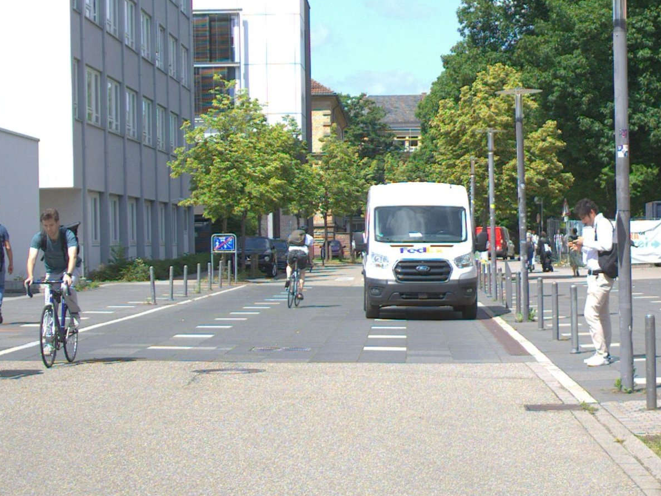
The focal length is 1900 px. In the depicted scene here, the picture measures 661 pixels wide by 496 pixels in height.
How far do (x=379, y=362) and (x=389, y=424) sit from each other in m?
6.47

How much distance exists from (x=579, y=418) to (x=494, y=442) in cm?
178

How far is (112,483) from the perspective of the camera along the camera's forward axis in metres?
11.1

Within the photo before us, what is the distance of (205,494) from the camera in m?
10.7

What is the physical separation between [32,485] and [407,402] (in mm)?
5800

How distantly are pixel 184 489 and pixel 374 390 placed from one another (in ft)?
22.1

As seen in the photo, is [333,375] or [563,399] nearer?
[563,399]

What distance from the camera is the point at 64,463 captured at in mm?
12054

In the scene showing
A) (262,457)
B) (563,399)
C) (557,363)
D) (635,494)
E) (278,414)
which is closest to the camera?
(635,494)

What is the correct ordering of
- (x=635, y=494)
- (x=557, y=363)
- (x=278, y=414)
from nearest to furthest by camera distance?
(x=635, y=494), (x=278, y=414), (x=557, y=363)

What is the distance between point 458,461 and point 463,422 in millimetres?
2463

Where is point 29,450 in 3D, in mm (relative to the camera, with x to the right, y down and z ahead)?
(-2025, 1354, 12853)

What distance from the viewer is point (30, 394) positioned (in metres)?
17.1

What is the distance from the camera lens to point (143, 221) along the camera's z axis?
241ft

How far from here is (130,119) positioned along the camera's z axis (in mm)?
71759

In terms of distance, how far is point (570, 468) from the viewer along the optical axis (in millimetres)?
12068

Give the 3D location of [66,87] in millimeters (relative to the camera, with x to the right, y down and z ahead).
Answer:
(-8610, -5208, 62328)

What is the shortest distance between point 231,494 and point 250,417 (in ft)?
14.3

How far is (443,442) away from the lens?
1355 centimetres

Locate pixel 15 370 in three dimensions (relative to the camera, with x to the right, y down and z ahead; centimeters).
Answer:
(-326, 126, 1977)

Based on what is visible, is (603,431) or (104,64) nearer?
(603,431)

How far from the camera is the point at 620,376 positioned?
62.2 ft

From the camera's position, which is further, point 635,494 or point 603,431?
point 603,431
